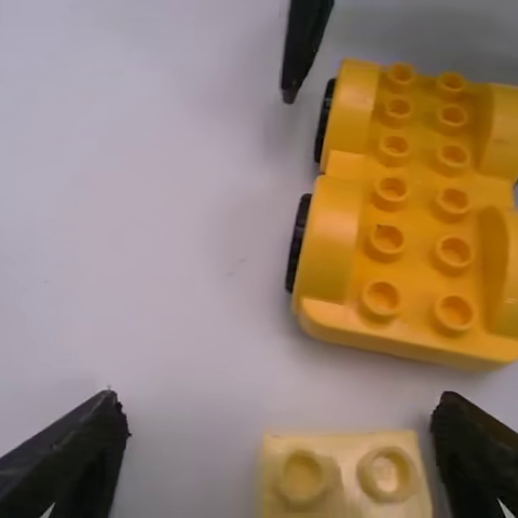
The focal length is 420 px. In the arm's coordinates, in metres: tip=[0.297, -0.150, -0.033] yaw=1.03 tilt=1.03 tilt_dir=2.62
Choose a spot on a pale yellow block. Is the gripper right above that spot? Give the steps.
Pale yellow block: at (349, 475)
Going straight down, the gripper lands at: (276, 424)
Error right in the image ≈ 0.015 m
Error up in the image ≈ -0.013 m
Image right, in the arm's axes = (cos(yaw), sin(yaw)) = (cos(1.03), sin(1.03)) = (0.515, 0.857)
Image up, in the arm's axes = (-sin(yaw), cos(yaw)) = (-0.857, 0.515)
Move = error right · image right + error up · image up = 0.015 · (0.515, 0.857) + (-0.013) · (-0.857, 0.515) = (0.019, 0.006) m
New position = tip + move = (0.297, -0.150) + (0.019, 0.006) = (0.316, -0.144) m
Length of the move = √(0.019² + 0.006²) = 0.01992 m
Lined up (within 0.02 m)? 0.01992 < 0.02, so yes
